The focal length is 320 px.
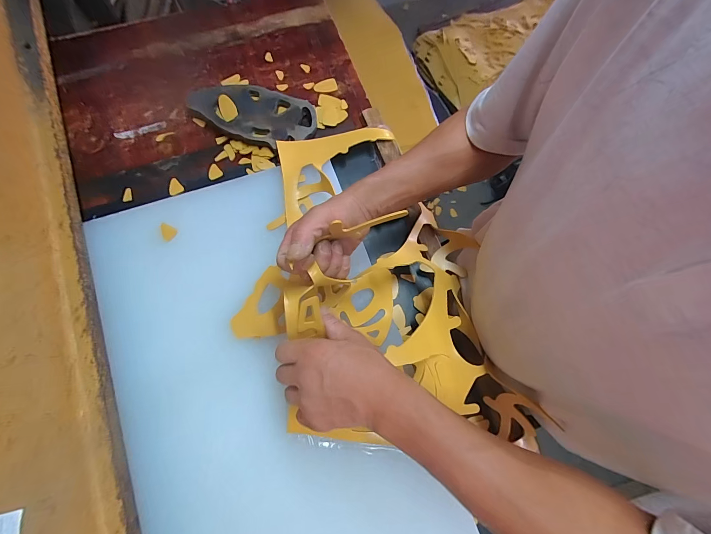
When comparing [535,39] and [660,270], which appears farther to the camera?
[535,39]

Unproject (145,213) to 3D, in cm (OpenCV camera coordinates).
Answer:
(-33.2, -8.4, 49.9)

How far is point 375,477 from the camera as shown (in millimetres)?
552

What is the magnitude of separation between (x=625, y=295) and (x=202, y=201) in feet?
1.76

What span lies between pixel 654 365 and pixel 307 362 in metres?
0.27

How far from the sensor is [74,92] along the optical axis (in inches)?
23.43

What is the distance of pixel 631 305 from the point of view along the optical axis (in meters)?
0.21

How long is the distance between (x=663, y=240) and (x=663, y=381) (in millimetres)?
97

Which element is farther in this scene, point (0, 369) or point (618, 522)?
point (0, 369)

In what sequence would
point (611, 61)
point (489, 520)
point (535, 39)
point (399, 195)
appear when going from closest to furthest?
1. point (611, 61)
2. point (489, 520)
3. point (535, 39)
4. point (399, 195)

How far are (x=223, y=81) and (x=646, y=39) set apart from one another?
635 millimetres

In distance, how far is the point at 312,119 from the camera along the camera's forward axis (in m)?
0.58

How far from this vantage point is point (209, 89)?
59.5 centimetres

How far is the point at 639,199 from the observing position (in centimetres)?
19.1

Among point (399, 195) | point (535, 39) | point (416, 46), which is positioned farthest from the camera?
point (416, 46)

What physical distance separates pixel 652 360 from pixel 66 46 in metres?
1.00

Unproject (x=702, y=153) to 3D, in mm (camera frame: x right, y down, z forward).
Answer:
(178, -58, 162)

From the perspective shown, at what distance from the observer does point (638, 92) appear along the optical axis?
0.622 ft

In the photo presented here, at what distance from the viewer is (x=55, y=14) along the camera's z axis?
2.212ft

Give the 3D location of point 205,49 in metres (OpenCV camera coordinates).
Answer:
(-0.302, -0.437, 0.635)

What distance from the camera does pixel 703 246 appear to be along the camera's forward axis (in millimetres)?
165

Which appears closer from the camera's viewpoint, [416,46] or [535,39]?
[535,39]

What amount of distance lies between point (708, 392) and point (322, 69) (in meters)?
0.71
